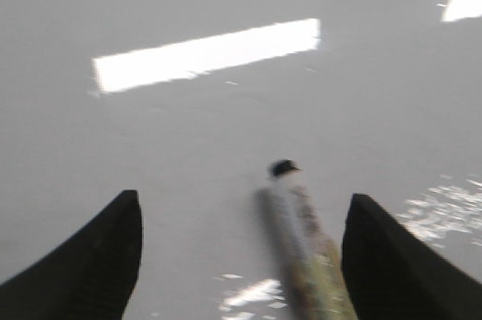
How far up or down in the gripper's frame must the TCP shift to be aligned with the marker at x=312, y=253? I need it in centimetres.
down 7.5 cm
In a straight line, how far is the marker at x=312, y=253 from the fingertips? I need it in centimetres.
around 11.4 cm
